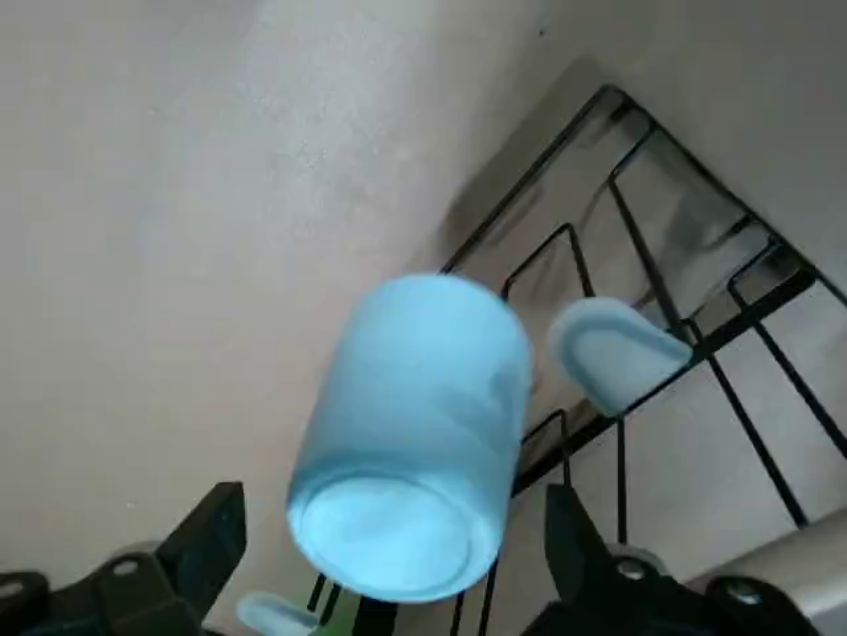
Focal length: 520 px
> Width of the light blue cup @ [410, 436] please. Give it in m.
Best guess: 0.059 meters.
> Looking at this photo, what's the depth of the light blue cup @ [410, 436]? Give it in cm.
Depth: 12.6 centimeters.
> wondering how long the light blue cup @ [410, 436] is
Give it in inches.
Approximately 3.8 inches.
